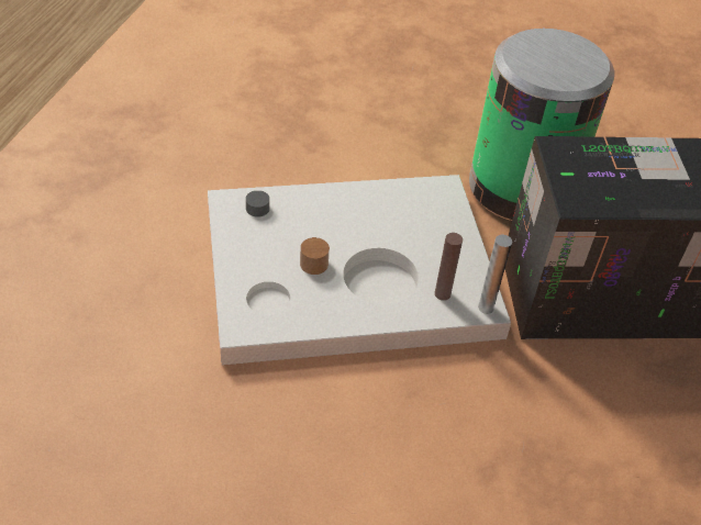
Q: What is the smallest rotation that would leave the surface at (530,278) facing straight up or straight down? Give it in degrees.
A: 90°
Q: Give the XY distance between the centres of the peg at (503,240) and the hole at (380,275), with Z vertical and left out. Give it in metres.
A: 0.066 m
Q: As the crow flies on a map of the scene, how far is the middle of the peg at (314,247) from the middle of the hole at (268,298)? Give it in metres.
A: 0.039 m
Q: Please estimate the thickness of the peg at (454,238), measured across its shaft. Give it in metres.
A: 0.010 m
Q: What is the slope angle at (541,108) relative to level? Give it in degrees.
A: 90°
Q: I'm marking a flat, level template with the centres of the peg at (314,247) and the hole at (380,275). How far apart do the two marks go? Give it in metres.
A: 0.041 m
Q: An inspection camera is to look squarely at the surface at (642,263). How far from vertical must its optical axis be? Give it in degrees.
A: 90°
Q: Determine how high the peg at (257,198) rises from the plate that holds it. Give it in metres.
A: 0.009 m
